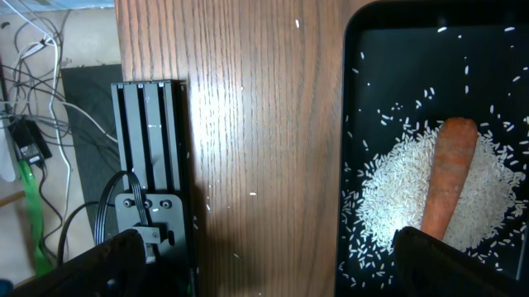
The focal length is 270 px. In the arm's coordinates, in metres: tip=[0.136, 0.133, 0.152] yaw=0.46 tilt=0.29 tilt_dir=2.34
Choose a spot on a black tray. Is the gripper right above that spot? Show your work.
Black tray: pixel (355, 124)
Going straight down, the gripper lands at: (281, 153)
Error right in the image ≈ 0.065 m
Error up in the image ≈ 0.030 m
Image right, in the arm's axes = (cos(yaw), sin(yaw)) = (cos(0.46), sin(0.46)) = (0.896, 0.444)
Image up, in the arm's axes = (-sin(yaw), cos(yaw)) = (-0.444, 0.896)
Move = error right × image right + error up × image up = 0.065 × (0.896, 0.444) + 0.030 × (-0.444, 0.896) = (0.045, 0.056) m
Target = tip + move = (0.136, 0.133) + (0.045, 0.056) = (0.181, 0.189) m
Distance to move = √(0.045² + 0.056²) = 0.072 m
Lined up (within 0.02 m)? 0.072 ≥ 0.02, so no
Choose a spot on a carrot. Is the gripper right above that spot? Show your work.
Carrot: pixel (446, 190)
Going straight down, the gripper lands at: (281, 153)
Error right in the image ≈ 0.138 m
Error up in the image ≈ -0.023 m
Image right, in the arm's axes = (cos(yaw), sin(yaw)) = (cos(0.46), sin(0.46)) = (0.896, 0.444)
Image up, in the arm's axes = (-sin(yaw), cos(yaw)) = (-0.444, 0.896)
Move = error right × image right + error up × image up = 0.138 × (0.896, 0.444) + (-0.023) × (-0.444, 0.896) = (0.134, 0.041) m
Target = tip + move = (0.136, 0.133) + (0.134, 0.041) = (0.270, 0.174) m
Distance to move = √(0.134² + 0.041²) = 0.140 m
Lined up (within 0.02 m)? 0.140 ≥ 0.02, so no
